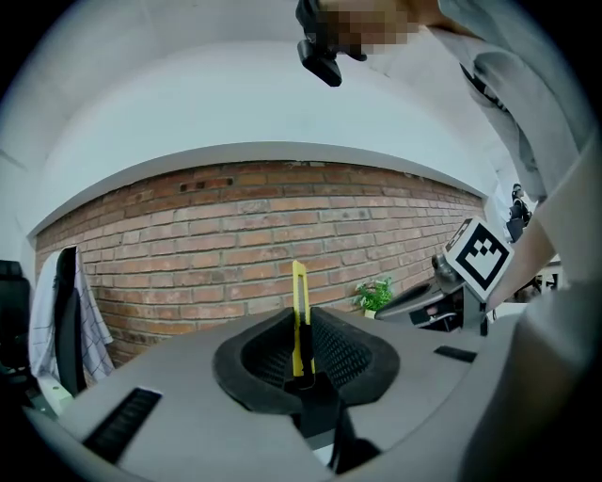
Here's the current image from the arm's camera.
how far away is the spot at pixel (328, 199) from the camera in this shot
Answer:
The camera is 57.4 centimeters from the spot at pixel (328, 199).
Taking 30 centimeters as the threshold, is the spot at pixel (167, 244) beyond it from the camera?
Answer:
yes
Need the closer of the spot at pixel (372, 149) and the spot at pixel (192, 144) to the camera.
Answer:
Going with the spot at pixel (192, 144).
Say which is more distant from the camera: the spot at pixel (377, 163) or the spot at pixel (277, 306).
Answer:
The spot at pixel (377, 163) sits farther back.
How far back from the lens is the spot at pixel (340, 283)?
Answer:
Looks like 52.4 centimeters.
